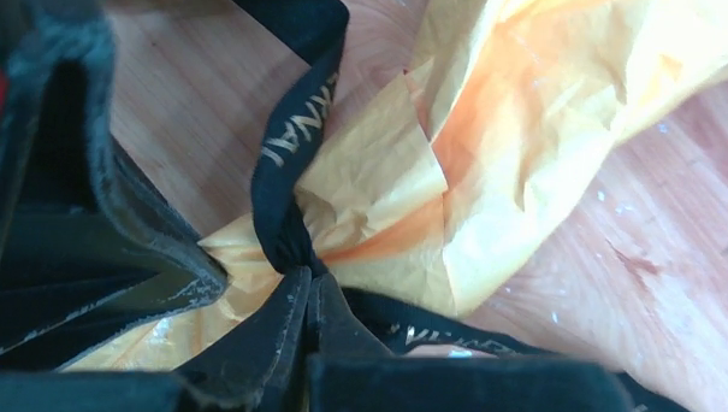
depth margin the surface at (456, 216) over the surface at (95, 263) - 32 millimeters
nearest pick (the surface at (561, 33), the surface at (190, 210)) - the surface at (561, 33)
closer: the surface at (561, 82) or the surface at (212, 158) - the surface at (561, 82)
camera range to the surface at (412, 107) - 151 millimeters
